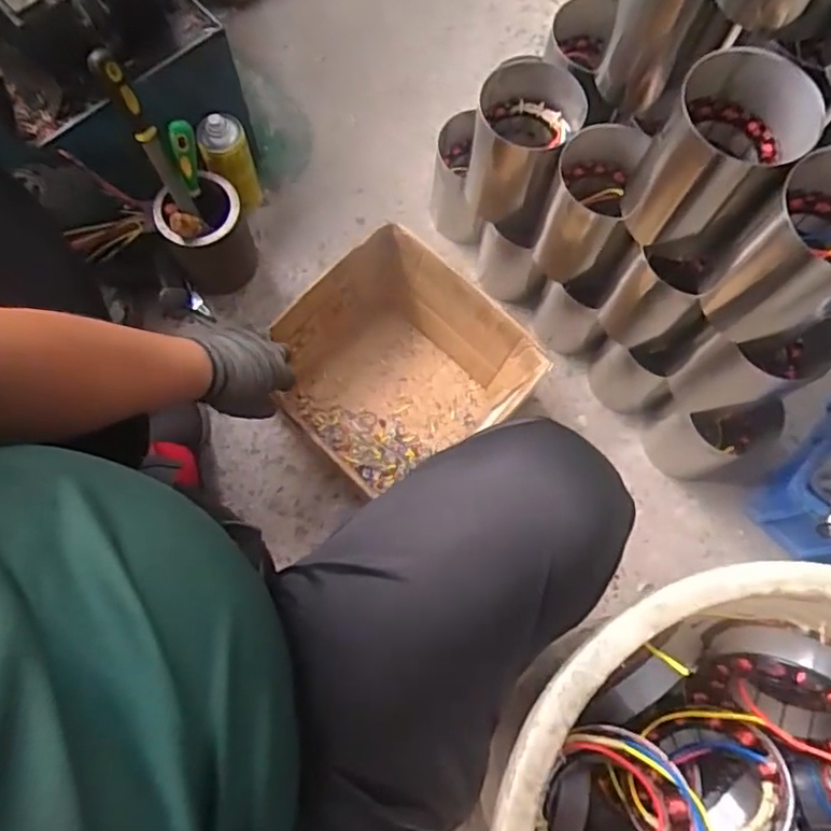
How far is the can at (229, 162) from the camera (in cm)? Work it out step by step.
Edges: (214, 113), (246, 210)
Physical span ≈ 14.8 cm
Span in the image = √((246 − 214)² + (210 − 113)²) = 102 px
Focal length ≈ 670 px
Distance from the camera = focal length × physical span / span in the image = 670 × 14.8 / 102 = 97.2 cm
